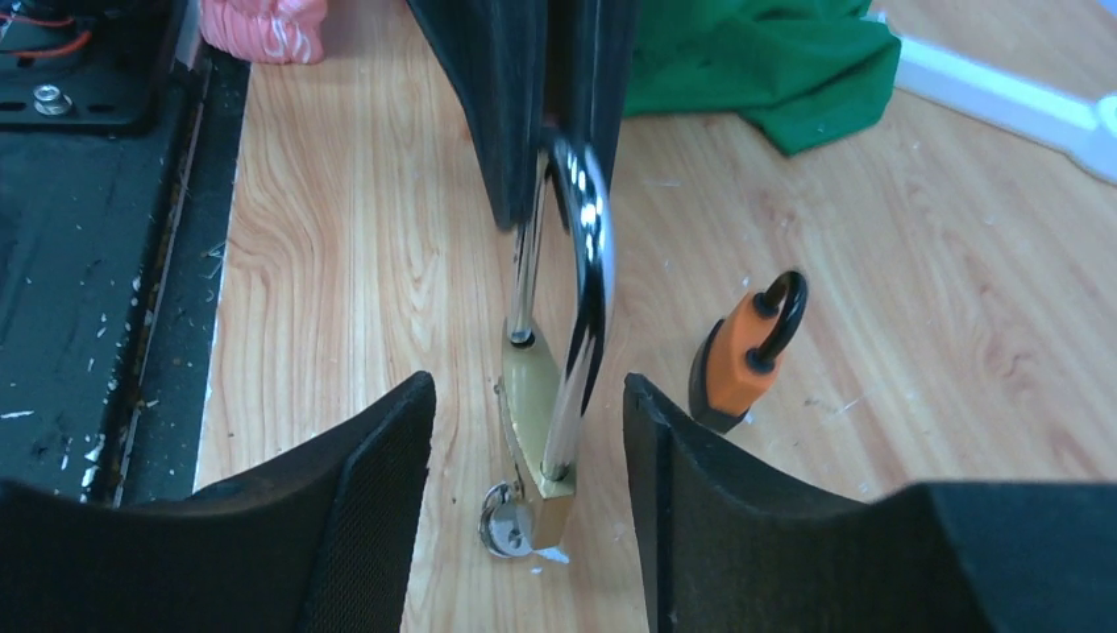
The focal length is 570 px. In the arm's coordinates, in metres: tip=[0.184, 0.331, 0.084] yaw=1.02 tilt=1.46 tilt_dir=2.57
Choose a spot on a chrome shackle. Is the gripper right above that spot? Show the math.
Chrome shackle: pixel (528, 421)
Where the gripper would land: (530, 387)
Error right in the image ≈ 0.000 m
Error up in the image ≈ -0.008 m
Image right, in the arm's axes = (cos(yaw), sin(yaw)) = (cos(1.02), sin(1.02)) = (0.523, 0.852)
Image up, in the arm's axes = (-sin(yaw), cos(yaw)) = (-0.852, 0.523)
Move = error right * image right + error up * image up = 0.000 * (0.523, 0.852) + (-0.008) * (-0.852, 0.523) = (0.007, -0.004) m
Target = tip + move = (0.184, 0.331) + (0.007, -0.004) = (0.191, 0.327) m
Distance to move = sqrt(0.007^2 + (-0.004)^2) = 0.008 m
Lined up (within 0.02 m)? 0.008 < 0.02, so yes
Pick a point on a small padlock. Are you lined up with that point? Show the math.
Small padlock: pixel (738, 359)
Where the gripper would land: (530, 387)
Error right in the image ≈ 0.079 m
Error up in the image ≈ 0.033 m
Image right, in the arm's axes = (cos(yaw), sin(yaw)) = (cos(1.02), sin(1.02)) = (0.523, 0.852)
Image up, in the arm's axes = (-sin(yaw), cos(yaw)) = (-0.852, 0.523)
Move = error right * image right + error up * image up = 0.079 * (0.523, 0.852) + 0.033 * (-0.852, 0.523) = (0.013, 0.085) m
Target = tip + move = (0.184, 0.331) + (0.013, 0.085) = (0.197, 0.416) m
Distance to move = sqrt(0.013^2 + 0.085^2) = 0.086 m
Lined up (within 0.02 m)? 0.086 >= 0.02, so no
